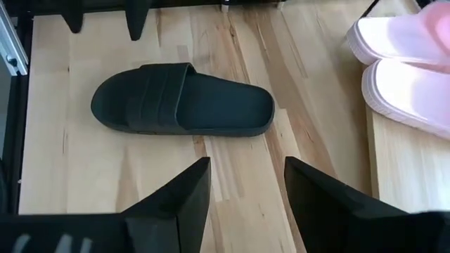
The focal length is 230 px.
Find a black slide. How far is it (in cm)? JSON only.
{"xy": [157, 99], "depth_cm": 27.1}
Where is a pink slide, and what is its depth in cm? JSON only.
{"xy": [405, 88], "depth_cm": 30.0}
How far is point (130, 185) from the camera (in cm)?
28.7
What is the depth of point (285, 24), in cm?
41.3
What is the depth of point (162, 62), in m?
0.35
